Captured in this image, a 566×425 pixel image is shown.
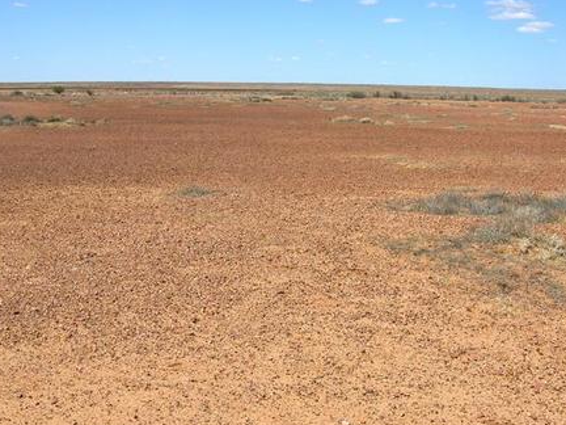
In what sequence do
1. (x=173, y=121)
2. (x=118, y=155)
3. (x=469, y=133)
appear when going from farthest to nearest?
(x=173, y=121)
(x=469, y=133)
(x=118, y=155)

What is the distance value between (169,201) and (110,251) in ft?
14.7

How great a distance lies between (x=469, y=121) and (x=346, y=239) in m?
39.1

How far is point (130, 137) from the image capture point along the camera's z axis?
3162cm

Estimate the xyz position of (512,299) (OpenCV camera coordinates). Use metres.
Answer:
(2.69, 1.02, 8.74)

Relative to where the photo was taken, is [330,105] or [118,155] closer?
[118,155]

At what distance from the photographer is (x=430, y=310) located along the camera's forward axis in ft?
27.4

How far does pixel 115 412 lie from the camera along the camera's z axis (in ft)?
19.0

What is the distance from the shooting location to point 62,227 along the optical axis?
12334 mm

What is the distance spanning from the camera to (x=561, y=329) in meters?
7.82

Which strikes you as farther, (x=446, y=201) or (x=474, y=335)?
(x=446, y=201)

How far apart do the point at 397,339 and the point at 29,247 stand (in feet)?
20.0

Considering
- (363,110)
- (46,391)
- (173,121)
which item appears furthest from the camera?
(363,110)

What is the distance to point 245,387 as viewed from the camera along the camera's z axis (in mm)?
6319

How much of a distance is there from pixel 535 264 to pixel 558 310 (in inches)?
75.7

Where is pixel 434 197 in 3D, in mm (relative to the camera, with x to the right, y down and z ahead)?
(3157, -308, 15638)

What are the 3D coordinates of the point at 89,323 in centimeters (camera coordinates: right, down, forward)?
(-207, 118, 773)

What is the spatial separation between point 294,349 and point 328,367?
0.53 metres

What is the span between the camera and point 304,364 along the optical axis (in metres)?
6.84

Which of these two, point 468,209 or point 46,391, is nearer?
point 46,391

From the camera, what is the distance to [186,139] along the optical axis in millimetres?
30897

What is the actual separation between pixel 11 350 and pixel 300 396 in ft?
9.57

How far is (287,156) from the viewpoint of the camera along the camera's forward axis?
964 inches
